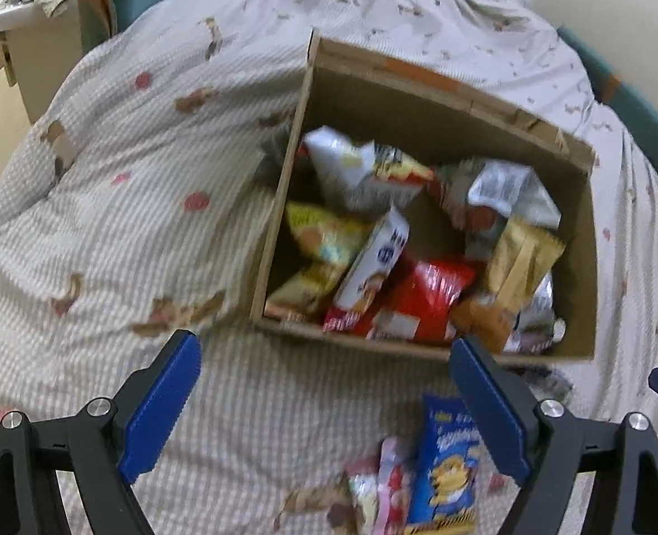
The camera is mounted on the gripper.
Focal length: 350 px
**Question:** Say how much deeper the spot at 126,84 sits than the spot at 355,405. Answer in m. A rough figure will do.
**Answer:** 0.05 metres

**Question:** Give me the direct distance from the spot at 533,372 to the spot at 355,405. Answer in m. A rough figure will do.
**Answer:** 0.18 metres

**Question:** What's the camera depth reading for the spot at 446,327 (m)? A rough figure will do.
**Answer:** 0.25 metres

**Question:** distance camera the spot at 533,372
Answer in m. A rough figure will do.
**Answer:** 0.28 metres

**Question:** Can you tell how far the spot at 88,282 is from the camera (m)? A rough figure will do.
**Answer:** 0.23 metres

